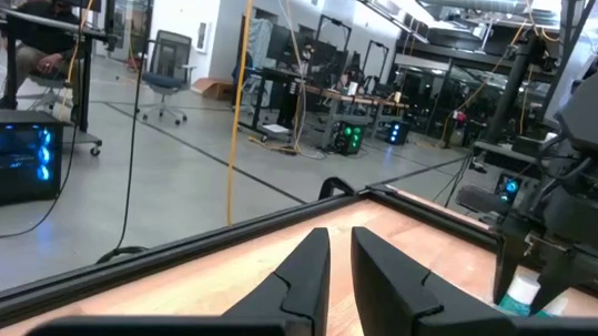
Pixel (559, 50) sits 120.9 cm from the camera.
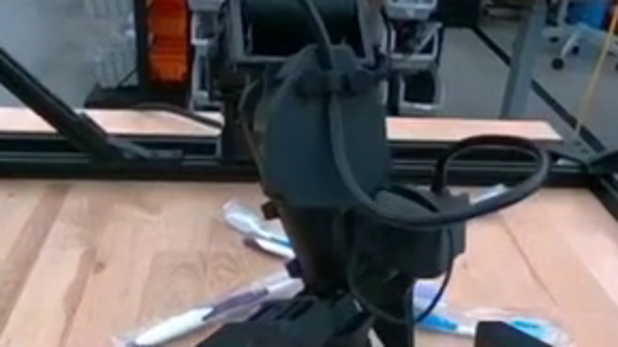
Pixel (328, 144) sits 33.2 cm from the camera.
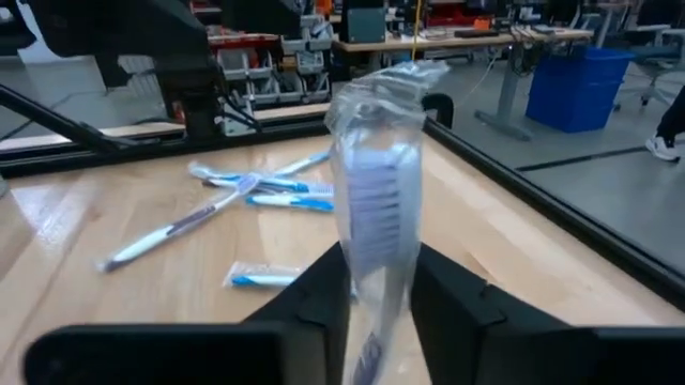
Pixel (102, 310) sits 27.8 cm from the camera.
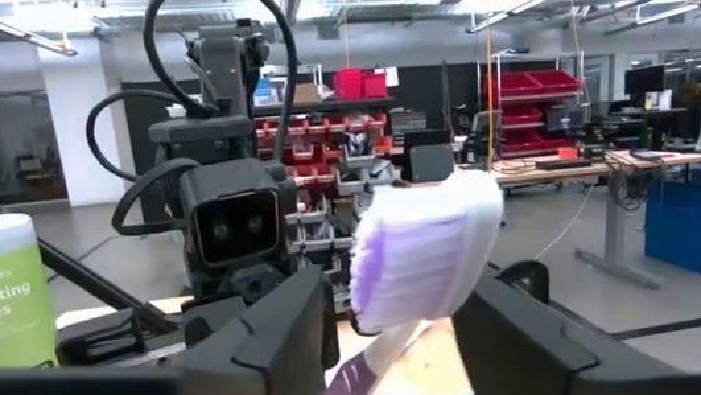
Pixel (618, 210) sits 269.8 cm from the camera.
